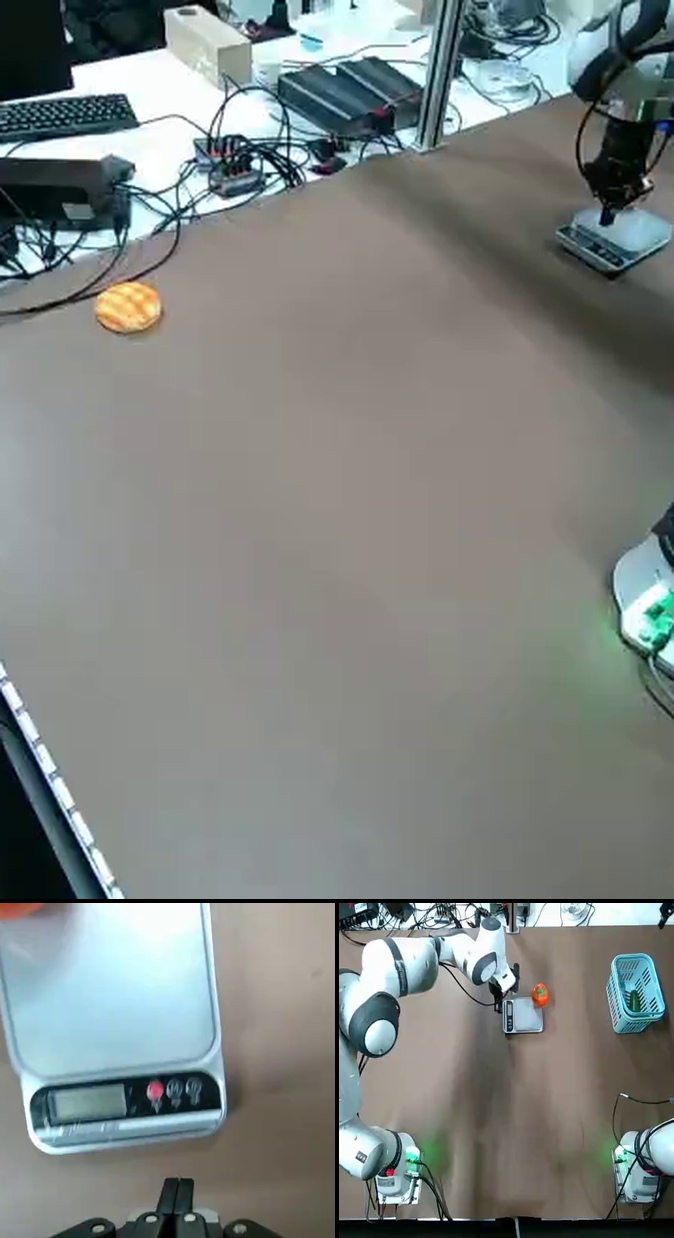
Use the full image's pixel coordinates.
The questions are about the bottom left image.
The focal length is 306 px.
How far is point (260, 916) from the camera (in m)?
0.24
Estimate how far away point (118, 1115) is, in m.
0.23
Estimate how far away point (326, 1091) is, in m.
0.26
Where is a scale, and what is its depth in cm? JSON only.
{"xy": [113, 1029], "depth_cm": 20.8}
